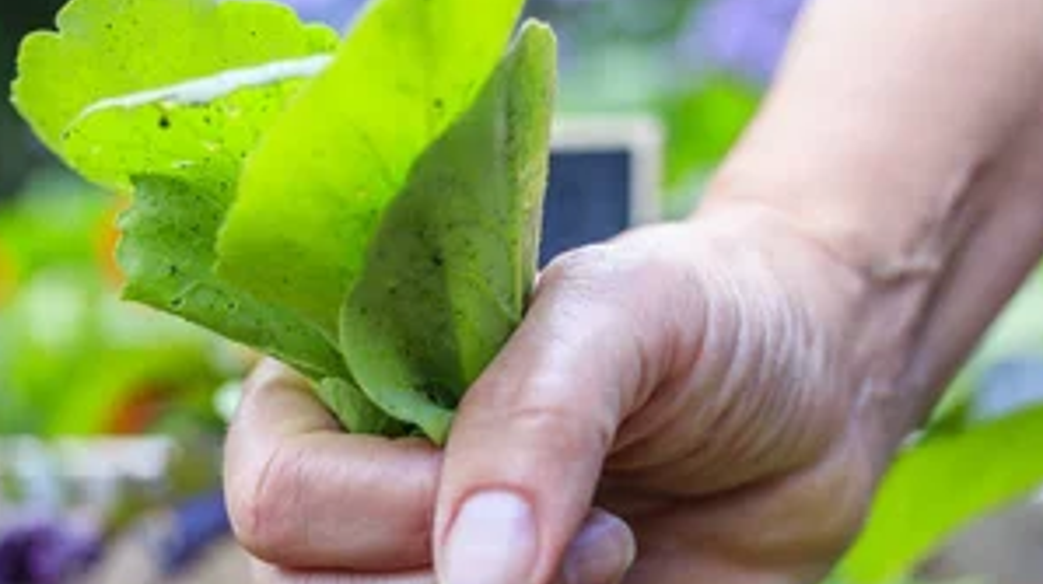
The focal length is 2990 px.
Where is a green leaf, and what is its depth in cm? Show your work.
Location: (456, 250)
Endpoints: (393, 414), (544, 29)
Size in pixels = √((544 - 393)² + (414 - 29)²) = 414 px
Actual size ≈ 5.2 cm
Depth = focal length × actual size / size in pixels = 2990 × 5.2 / 414 = 37.6 cm
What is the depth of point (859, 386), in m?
0.460
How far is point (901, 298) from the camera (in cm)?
46.6
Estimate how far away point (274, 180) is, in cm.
36.1
